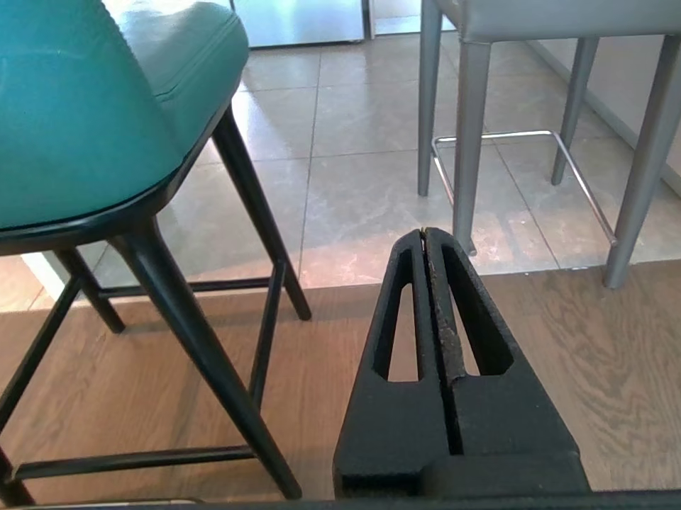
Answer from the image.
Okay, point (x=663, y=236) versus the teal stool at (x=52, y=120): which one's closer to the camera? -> The teal stool at (x=52, y=120).
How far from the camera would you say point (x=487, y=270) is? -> 106.1 centimeters.
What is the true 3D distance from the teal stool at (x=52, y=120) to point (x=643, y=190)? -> 90.3 centimeters.
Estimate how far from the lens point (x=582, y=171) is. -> 132.5 centimeters.
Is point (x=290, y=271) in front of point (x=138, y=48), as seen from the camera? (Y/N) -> N.
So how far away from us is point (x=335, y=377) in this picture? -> 88.9 centimeters.
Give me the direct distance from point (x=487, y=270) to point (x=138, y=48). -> 85.3 centimeters.
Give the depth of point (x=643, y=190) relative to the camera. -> 80.1 centimeters.
